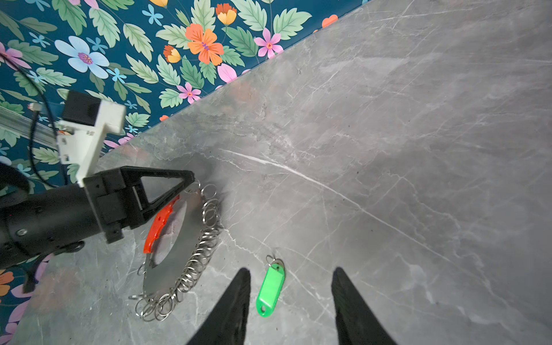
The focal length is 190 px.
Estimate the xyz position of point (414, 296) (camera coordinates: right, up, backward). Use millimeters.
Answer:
(99, -97, -153)

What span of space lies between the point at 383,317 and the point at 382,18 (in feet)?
1.22

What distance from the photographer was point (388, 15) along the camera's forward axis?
0.30 meters

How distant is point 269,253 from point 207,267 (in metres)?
0.10

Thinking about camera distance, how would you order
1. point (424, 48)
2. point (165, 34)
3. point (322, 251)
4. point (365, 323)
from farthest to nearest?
point (165, 34) > point (424, 48) > point (322, 251) > point (365, 323)

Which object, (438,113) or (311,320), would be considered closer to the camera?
(311,320)

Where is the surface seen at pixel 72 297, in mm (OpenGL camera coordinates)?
(-422, -238, -377)

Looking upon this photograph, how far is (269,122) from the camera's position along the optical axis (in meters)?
0.32

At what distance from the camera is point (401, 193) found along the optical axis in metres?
0.19

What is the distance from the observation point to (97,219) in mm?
187

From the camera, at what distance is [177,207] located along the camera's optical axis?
13.47 inches

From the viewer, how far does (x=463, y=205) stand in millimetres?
163

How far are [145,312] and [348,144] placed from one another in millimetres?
358

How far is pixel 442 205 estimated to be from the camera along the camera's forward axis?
17.0 cm

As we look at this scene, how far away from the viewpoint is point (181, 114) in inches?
19.47

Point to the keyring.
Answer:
[208, 216]

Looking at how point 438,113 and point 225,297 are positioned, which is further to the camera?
point 438,113

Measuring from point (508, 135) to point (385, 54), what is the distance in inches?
6.61
